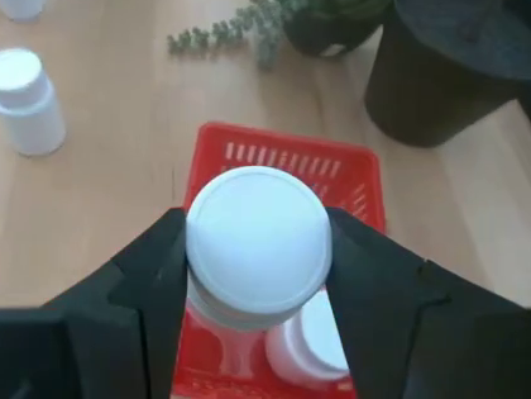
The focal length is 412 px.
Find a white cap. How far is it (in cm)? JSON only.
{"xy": [258, 237], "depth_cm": 9.4}
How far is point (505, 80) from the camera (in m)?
0.25
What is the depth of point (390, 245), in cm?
8.4
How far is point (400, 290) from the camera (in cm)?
6.8
